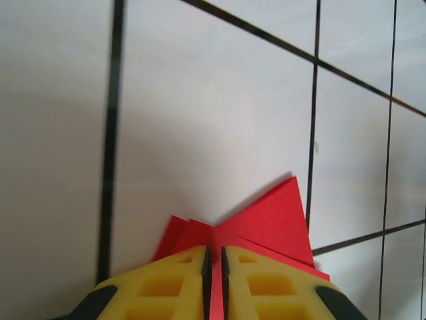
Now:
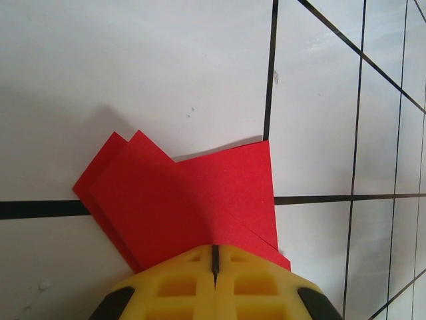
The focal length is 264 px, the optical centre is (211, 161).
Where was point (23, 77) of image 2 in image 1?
[146, 208]
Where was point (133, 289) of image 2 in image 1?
on the gripper
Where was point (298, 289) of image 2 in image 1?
on the gripper
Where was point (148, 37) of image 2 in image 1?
[222, 150]
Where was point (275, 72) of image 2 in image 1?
[315, 143]
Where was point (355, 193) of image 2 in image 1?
[386, 227]
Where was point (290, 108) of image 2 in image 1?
[328, 169]
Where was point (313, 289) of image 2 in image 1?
on the gripper
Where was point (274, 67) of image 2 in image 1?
[314, 139]
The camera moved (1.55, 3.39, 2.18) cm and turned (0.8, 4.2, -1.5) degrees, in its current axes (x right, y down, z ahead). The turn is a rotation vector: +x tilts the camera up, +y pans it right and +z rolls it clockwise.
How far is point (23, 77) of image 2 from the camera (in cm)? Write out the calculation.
Same point in image 1: (146, 208)
Lens distortion: small
With the camera's turn undone = (146, 208) rotated by (-0.8, -4.2, 1.5) degrees = (124, 211)
Parallax in y = 211 - 77 = 134 px
Pixels from centre = 211 - 161 = 50 px
Depth = (focal length * move down - pixels from centre * move ahead) / parallax = (264 * 3.39 - 50 * 2.18) / 134 = (894.96 - 109) / 134 = 785.96 / 134 = 5.9 cm
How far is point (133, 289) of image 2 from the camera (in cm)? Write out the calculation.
Same point in image 1: it moves with the camera, so can't triangulate
Depth by eye: about 6.4 cm
